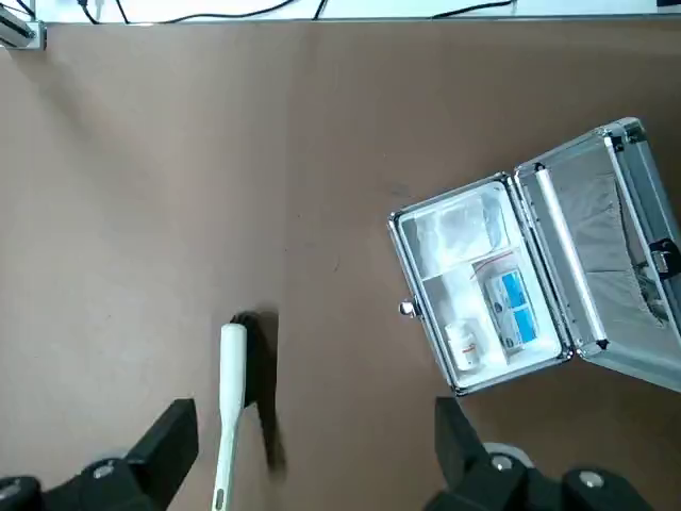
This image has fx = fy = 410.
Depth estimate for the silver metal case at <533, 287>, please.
About 21.2 in
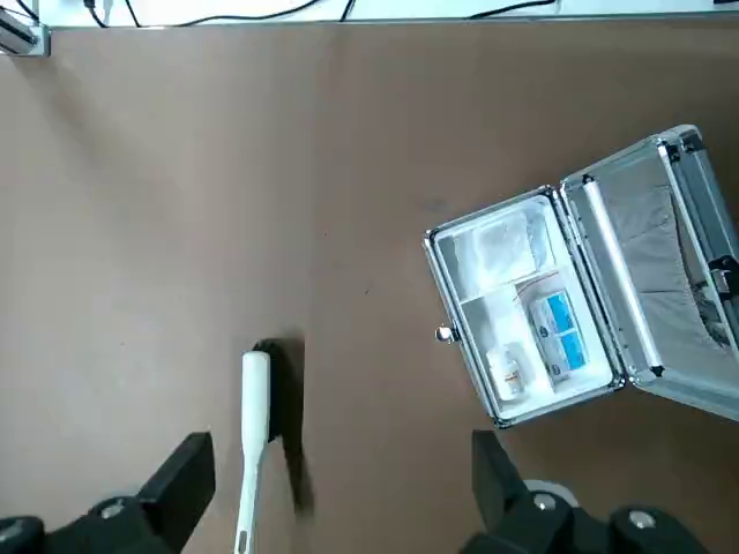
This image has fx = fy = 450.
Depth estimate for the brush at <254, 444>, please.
About 23.8 in
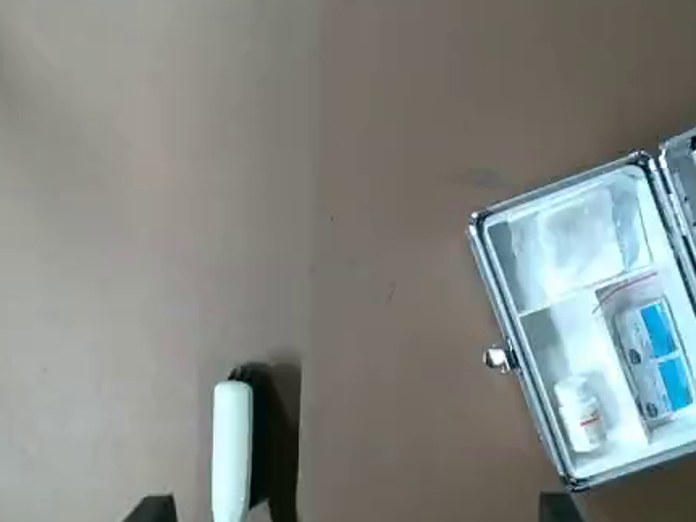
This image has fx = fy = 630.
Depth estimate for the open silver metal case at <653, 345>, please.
About 20.5 in
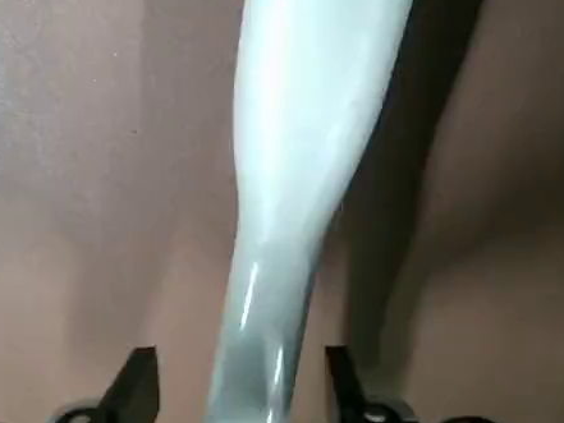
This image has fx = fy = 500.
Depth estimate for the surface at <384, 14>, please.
About 4.3 in
